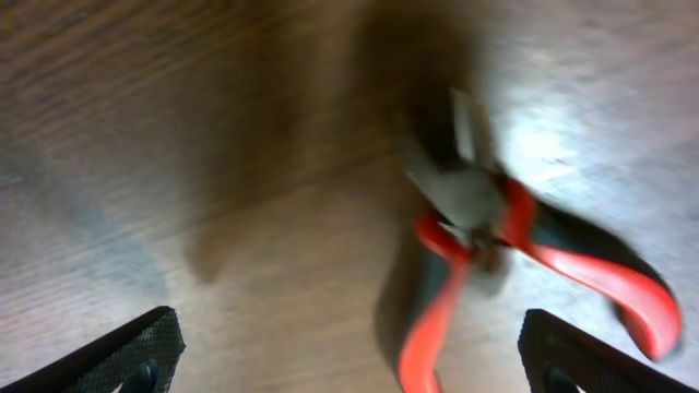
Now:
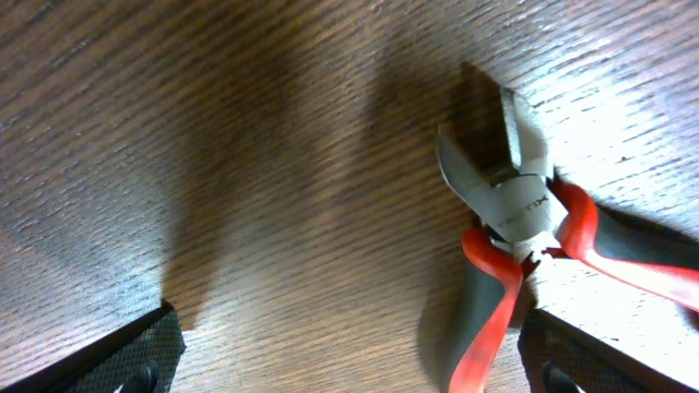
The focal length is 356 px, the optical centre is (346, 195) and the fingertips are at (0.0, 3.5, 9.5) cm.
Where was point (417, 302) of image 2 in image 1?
[377, 282]
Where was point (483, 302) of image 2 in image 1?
[432, 281]
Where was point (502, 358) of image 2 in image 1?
[452, 341]
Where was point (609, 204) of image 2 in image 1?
[546, 200]
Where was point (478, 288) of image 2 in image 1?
[430, 268]
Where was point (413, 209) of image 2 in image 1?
[376, 193]
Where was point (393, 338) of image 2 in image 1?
[354, 317]
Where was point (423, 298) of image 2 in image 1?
[382, 278]
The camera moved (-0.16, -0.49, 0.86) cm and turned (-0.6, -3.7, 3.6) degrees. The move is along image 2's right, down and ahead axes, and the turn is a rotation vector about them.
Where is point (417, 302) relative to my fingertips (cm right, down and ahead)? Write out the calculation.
Same point in image 1: (377, 282)
Lens distortion: small
With the camera's turn undone = (377, 282) rotated by (0.6, 3.7, -3.6) degrees = (406, 276)
Shift in y = 276 - 302 = -26 px
Pixels from centre = 276 - 195 = 81 px
Depth = (focal length * move down - pixels from centre * move ahead) / shift = (356 * (-0.49) - 81 * 0.86) / (-26) = (-174.44 - 69.66) / (-26) = -244.1 / (-26) = 9.4 cm
Right of the camera = (x - centre x) * depth / focal length = (417 - 346) * 9.4 / 356 = 1.9 cm
Down from the camera = (y - centre y) * depth / focal length = (302 - 195) * 9.4 / 356 = 2.8 cm
From the fingertips = (right, down, depth) - fingertips = (1.9, 2.8, 9.4) - (0.0, 3.5, 9.5) = (1.9, -0.7, -0.1) cm
Would the fingertips close on that exact spot? yes
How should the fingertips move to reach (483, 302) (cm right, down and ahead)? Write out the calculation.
Same point in image 1: (432, 281)
Lens distortion: small
With the camera's turn undone = (432, 281) rotated by (0.6, 3.7, -3.6) degrees = (462, 272)
Shift in y = 272 - 302 = -30 px
Pixels from centre = 272 - 195 = 77 px
Depth = (focal length * move down - pixels from centre * move ahead) / shift = (356 * (-0.49) - 77 * 0.86) / (-30) = (-174.44 - 66.22) / (-30) = -240.66 / (-30) = 8.0 cm
Right of the camera = (x - centre x) * depth / focal length = (483 - 346) * 8.0 / 356 = 3.1 cm
Down from the camera = (y - centre y) * depth / focal length = (302 - 195) * 8.0 / 356 = 2.4 cm
From the fingertips = (right, down, depth) - fingertips = (3.1, 2.4, 8.0) - (0.0, 3.5, 9.5) = (3.1, -1.1, -1.5) cm
Would the fingertips close on that exact spot? maybe
